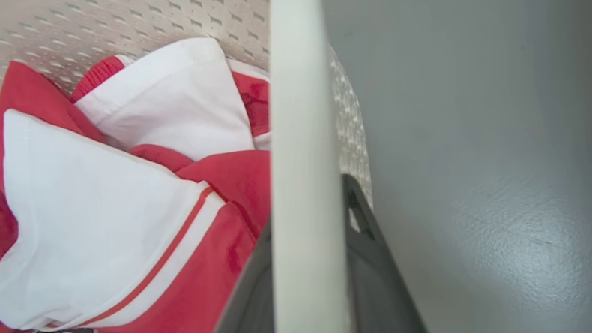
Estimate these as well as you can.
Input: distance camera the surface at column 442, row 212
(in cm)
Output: It's about 20.4 centimetres away.
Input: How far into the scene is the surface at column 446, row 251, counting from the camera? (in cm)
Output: Looks like 20.1 centimetres.
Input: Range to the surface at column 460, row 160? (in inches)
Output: It's roughly 8.0 inches from the lens.
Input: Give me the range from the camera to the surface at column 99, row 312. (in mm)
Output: 190 millimetres, roughly.
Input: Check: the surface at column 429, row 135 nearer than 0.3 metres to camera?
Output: yes
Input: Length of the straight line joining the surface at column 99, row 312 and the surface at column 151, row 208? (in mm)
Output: 62 millimetres
